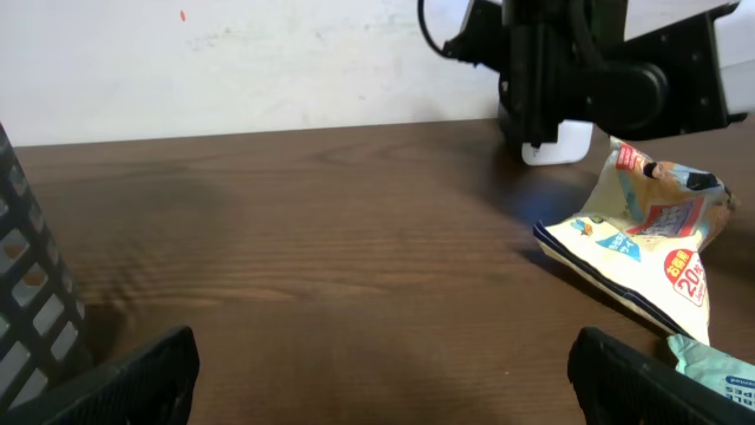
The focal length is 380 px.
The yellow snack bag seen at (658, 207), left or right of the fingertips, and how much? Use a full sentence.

The left/right gap between the gripper fingers and the yellow snack bag seen at (658, 207) measures 24.4 cm right.

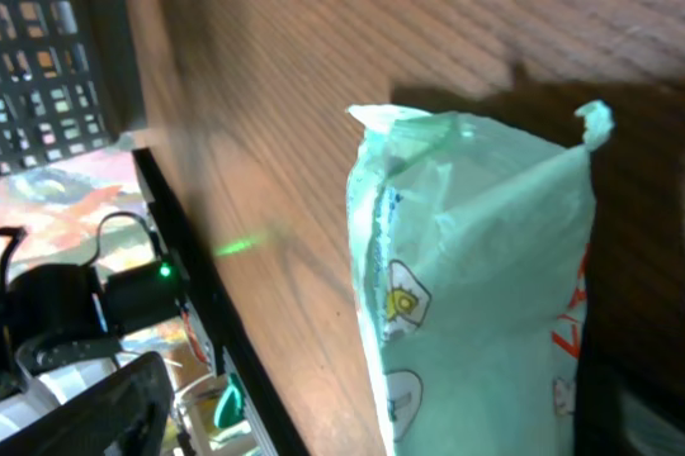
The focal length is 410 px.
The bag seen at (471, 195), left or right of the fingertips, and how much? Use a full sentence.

The left/right gap between the gripper fingers and the bag seen at (471, 195) measures 1.9 cm right.

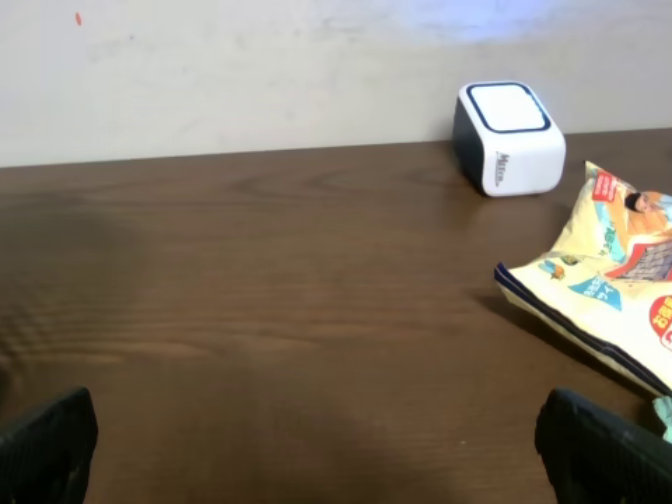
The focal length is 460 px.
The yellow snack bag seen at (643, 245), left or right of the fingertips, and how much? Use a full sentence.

The left/right gap between the gripper fingers and the yellow snack bag seen at (643, 245) measures 24.6 cm right.

